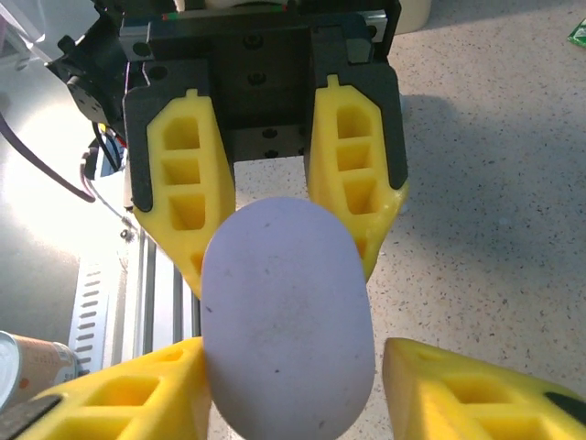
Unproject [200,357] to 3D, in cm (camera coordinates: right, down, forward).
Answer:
(-2.1, 3.0, 8.0)

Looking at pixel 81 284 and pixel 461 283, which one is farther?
pixel 81 284

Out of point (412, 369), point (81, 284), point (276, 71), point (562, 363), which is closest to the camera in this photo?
point (412, 369)

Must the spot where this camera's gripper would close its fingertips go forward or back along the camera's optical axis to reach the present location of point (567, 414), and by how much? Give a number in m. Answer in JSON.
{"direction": "back", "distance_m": 0.037}

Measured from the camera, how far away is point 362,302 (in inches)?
3.25

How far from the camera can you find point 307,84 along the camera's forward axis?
0.436 ft

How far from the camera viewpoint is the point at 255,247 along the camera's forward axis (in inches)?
3.39

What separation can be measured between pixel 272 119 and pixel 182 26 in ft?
0.162

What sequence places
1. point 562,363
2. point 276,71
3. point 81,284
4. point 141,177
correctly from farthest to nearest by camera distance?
point 81,284 → point 562,363 → point 276,71 → point 141,177

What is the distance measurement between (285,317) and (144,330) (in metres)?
0.301

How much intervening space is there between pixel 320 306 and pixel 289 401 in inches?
0.83

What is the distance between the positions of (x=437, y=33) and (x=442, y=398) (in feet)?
1.586

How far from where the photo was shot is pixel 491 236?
0.311 metres

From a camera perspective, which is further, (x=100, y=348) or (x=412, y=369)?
(x=100, y=348)

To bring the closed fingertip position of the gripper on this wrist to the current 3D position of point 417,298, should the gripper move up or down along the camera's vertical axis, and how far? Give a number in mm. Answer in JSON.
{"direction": "down", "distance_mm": 28}

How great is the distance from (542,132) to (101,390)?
1.354ft

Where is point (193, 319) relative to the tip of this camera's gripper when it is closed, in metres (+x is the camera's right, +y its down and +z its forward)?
(-0.094, 0.053, 0.236)

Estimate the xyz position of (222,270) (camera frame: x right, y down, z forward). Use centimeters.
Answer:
(-1.7, 1.1, 8.5)

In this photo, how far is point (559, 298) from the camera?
0.910 ft

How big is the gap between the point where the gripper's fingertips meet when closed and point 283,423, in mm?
19

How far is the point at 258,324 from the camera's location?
79mm

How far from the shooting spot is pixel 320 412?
0.077m

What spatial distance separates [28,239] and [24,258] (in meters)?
0.024

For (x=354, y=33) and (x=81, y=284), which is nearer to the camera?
(x=354, y=33)

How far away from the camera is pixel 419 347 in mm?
82

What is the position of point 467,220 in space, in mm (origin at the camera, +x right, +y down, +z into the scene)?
(156, -3, 322)

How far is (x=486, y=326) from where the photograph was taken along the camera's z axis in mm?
279
